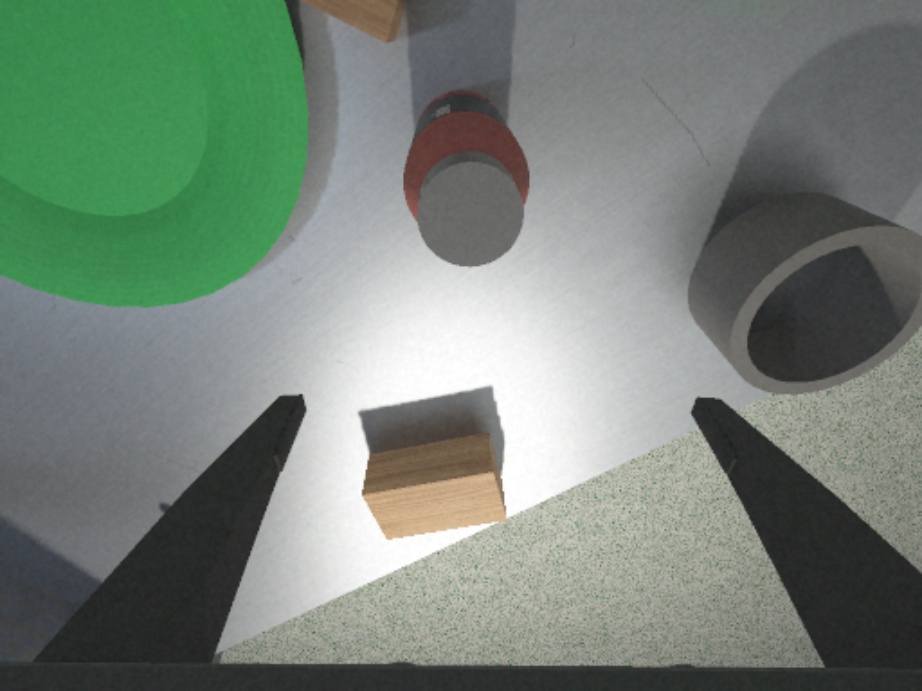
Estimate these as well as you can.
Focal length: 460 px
With respect to the gripper tips, the lateral displacement of the block at (434, 486) is 2.7 cm to the left.
Laterally, the plate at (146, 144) lies away from the gripper tips by 15.2 cm to the left.
In the left-right direction, point (13, 166) is displaced from the claw by 21.6 cm to the left.
The roll of tape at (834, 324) sits 23.8 cm from the gripper's fingertips.
Counting only the direction the gripper points, the plate is ahead of the jaw tips by 13.0 cm.
